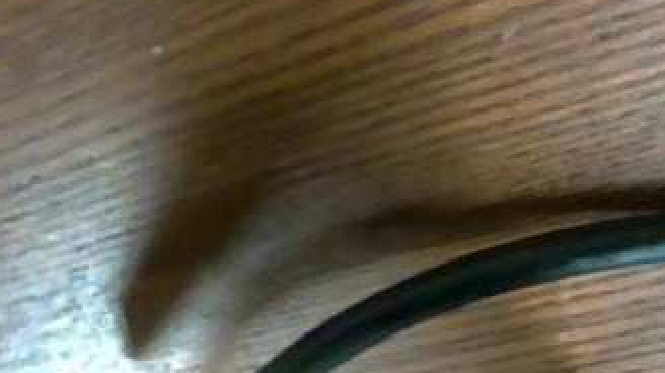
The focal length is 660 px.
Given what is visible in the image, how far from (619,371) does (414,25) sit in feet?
0.19

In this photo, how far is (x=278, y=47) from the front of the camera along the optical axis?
0.247 feet

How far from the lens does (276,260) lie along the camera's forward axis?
0.09m

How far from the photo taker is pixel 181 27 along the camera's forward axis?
7.5 centimetres

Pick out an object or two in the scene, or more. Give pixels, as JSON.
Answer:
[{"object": "thin black flexible cable", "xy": [497, 270]}]

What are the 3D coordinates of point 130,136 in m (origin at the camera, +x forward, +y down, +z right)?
(0.083, -0.006, -0.026)

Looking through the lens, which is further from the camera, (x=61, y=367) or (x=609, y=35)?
(x=61, y=367)

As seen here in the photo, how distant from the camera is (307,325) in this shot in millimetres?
95

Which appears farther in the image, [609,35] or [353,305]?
[353,305]

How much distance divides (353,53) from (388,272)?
0.100 ft

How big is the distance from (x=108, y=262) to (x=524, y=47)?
2.47 inches

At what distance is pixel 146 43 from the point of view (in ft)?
0.25

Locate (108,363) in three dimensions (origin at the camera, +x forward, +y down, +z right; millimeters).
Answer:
(103, 28, -35)

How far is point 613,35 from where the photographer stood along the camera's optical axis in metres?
0.07

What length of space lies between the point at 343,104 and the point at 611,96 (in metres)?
0.03

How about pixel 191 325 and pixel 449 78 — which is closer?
pixel 449 78

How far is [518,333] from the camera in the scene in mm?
91

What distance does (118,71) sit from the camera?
79 millimetres
